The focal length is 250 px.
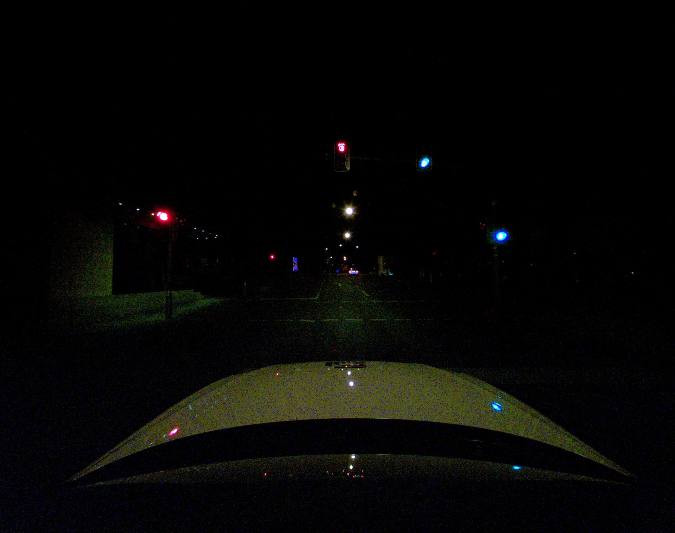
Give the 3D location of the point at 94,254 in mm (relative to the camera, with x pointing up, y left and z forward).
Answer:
(281, 6699, 6828)

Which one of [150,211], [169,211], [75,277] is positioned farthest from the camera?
[169,211]

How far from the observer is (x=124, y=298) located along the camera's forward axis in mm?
7701

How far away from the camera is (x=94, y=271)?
682 centimetres

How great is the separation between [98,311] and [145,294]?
5.48ft

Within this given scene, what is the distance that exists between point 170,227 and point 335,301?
6.81m

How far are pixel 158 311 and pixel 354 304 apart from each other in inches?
279

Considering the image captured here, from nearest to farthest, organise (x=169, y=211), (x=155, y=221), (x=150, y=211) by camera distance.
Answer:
(x=150, y=211), (x=169, y=211), (x=155, y=221)

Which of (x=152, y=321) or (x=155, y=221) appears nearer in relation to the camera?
(x=152, y=321)

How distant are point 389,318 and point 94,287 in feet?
26.8

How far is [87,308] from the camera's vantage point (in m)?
6.62

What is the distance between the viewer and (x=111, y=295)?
24.0ft

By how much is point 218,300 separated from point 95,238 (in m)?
5.37

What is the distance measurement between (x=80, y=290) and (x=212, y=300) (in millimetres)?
5106

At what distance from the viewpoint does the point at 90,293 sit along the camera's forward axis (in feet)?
21.9

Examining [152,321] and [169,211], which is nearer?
[152,321]

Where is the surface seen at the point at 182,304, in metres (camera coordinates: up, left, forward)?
(-1.57, 6.50, 10.29)

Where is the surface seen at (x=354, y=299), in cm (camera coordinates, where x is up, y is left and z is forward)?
(-163, -59, 1227)

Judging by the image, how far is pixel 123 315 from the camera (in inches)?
302

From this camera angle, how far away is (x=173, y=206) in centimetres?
926

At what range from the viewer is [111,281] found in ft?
23.9

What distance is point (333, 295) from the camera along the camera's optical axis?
13831mm
